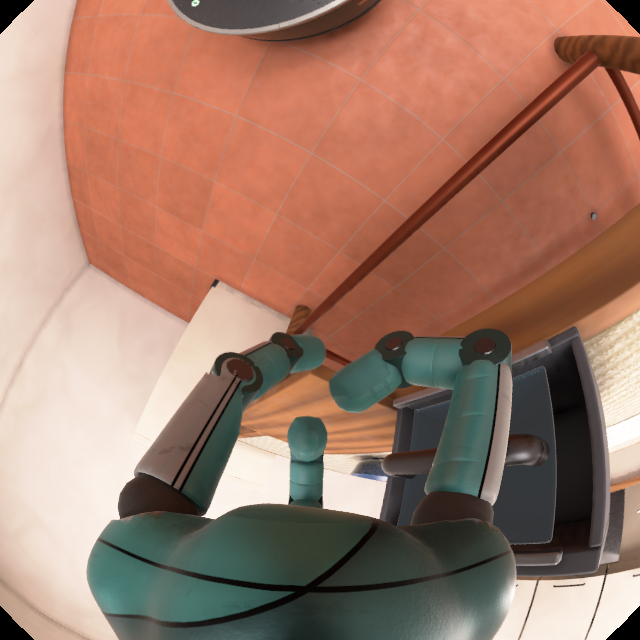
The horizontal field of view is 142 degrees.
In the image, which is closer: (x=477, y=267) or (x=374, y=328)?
(x=477, y=267)

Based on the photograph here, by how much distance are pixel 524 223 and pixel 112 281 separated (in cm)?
269.2

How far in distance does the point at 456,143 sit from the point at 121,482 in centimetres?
246.4

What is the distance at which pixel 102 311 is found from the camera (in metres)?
1.55

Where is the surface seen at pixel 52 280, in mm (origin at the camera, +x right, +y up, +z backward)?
(-2024, 299, -1184)

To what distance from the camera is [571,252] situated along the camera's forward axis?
67.3cm

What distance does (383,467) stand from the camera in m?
0.15

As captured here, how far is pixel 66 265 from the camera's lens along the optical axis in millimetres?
1298

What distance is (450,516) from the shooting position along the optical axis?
38 mm

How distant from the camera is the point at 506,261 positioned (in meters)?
0.84

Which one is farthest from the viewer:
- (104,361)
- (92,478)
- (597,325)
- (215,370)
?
(104,361)

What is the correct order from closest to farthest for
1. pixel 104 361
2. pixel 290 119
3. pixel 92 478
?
pixel 290 119 → pixel 92 478 → pixel 104 361

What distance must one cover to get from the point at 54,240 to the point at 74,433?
1.35 m

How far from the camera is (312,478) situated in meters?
0.12

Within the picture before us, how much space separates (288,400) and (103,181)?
1.57m

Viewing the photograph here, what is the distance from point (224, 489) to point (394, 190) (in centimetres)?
202.5

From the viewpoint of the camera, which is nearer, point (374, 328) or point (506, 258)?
point (506, 258)

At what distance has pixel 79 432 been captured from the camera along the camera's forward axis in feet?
3.65

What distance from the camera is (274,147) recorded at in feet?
2.42

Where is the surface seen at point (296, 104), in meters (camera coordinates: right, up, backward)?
(-0.072, 0.665, -0.601)

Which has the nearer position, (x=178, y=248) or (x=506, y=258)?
(x=506, y=258)

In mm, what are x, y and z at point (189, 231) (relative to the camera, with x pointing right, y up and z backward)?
(-653, 443, -1129)

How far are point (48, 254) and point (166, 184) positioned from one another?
3.973 feet
